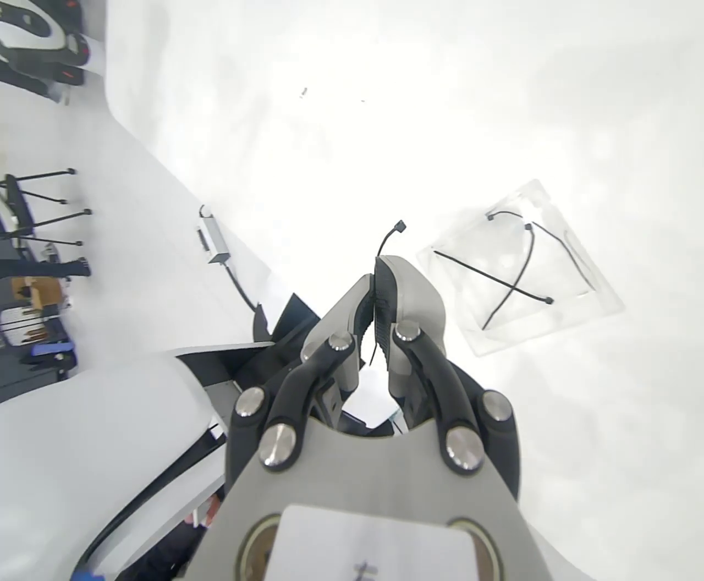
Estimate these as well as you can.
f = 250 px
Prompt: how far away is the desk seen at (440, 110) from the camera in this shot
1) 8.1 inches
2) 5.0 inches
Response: 1

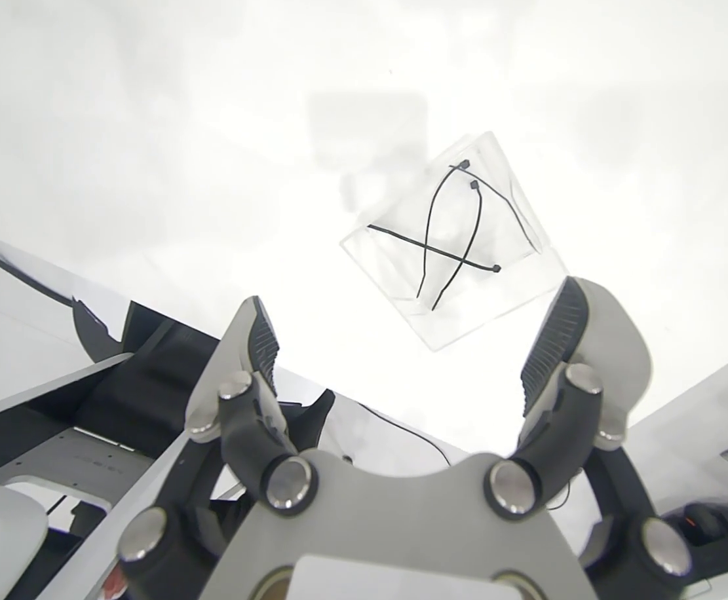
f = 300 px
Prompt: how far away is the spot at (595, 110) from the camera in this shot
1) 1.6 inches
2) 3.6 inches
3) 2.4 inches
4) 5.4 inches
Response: 4

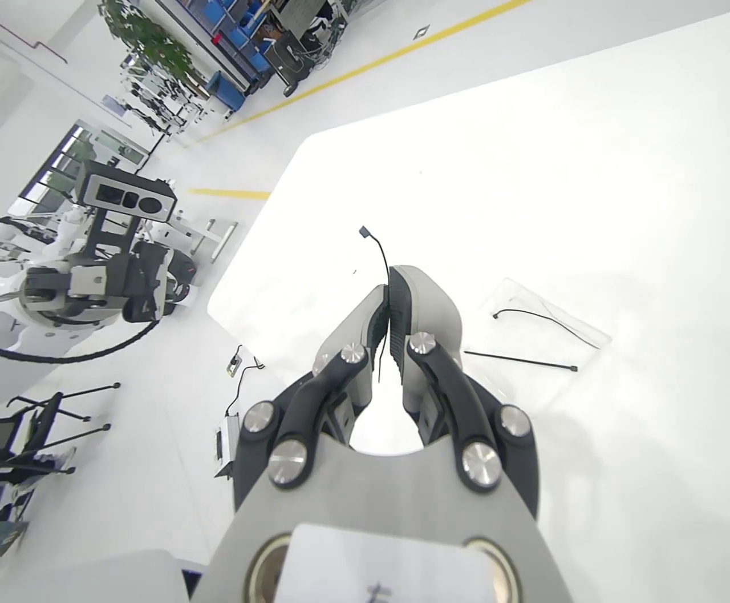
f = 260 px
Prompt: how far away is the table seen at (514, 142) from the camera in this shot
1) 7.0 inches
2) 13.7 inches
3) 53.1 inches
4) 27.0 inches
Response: 2

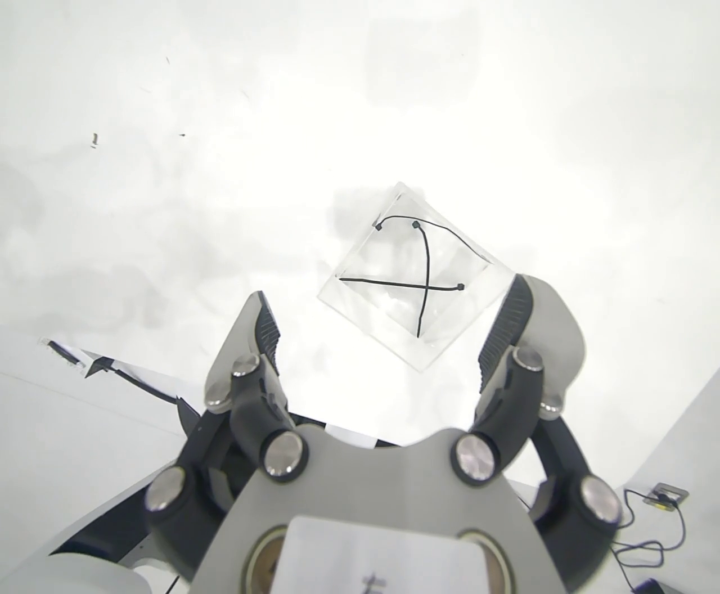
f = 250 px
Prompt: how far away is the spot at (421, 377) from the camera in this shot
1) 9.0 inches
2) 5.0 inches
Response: 1

